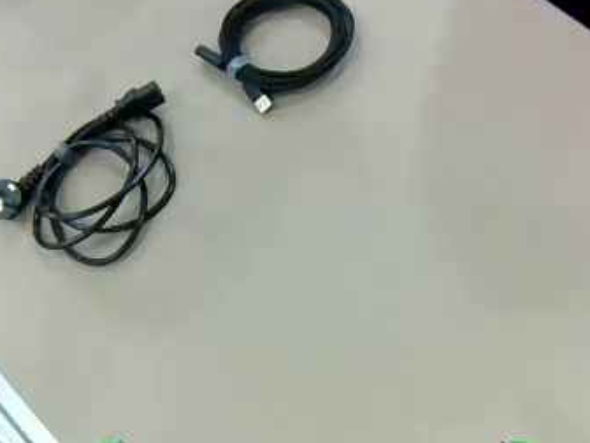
How far from the camera would you say the spot at (229, 398) is? Roughly is fine.
Answer:
478 millimetres.
Give me the depth of the spot at (550, 220). Roughly is fine.
Answer:
499 millimetres.
how far is the spot at (229, 398) from the spot at (392, 389) in real life
Roughly is fine.
Answer:
125 millimetres.
Please verify whether the lens is less than 1100 millimetres from the spot at (392, 389).
Answer:
Yep.
Checking: how far is the spot at (450, 218) from my camera right now? Roughly is fine.
Answer:
510 millimetres.
Please report the distance between the lens and the spot at (266, 239). Roughly is fine.
Answer:
521 millimetres.
What is the distance between the camera and the spot at (446, 152)? Roughly is fine.
Answer:
531 millimetres.
Work out how far the spot at (446, 152) is from the spot at (450, 218). Roughly is fine.
Answer:
60 millimetres.
